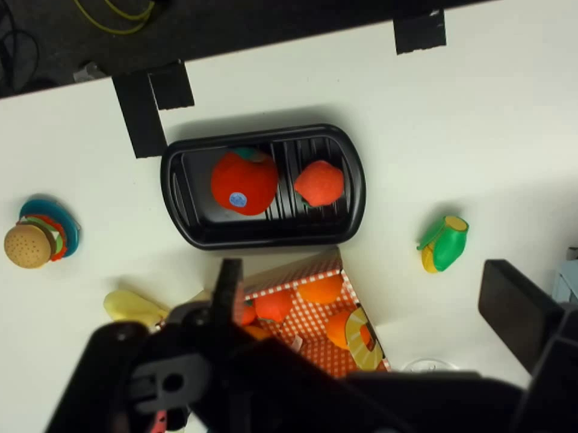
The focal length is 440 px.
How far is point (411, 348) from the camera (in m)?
0.636
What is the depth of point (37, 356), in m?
0.823
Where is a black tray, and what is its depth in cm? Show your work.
Location: (201, 208)
Edges: (165, 203), (365, 180)
Size in the image = sqrt((365 - 165)**2 + (203 - 180)**2) = 201 px
Actual size ~ 26.3 cm
Depth = focal length * actual size / size in the image = 440 * 26.3 / 201 = 57.6 cm
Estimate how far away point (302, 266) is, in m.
0.568
